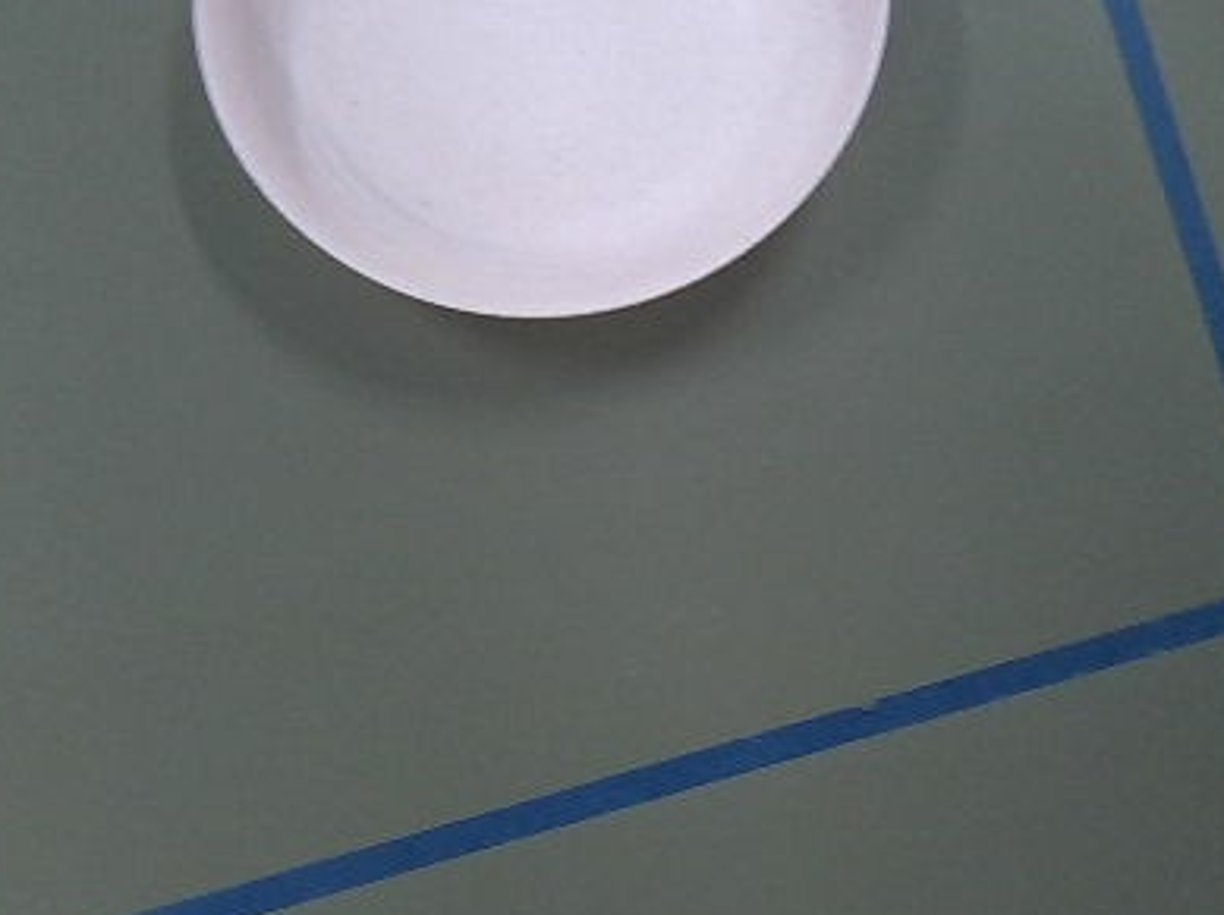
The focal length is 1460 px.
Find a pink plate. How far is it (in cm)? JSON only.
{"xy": [539, 33], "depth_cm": 44.6}
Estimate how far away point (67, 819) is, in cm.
41.8
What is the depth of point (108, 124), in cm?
44.5
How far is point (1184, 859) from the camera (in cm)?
41.9
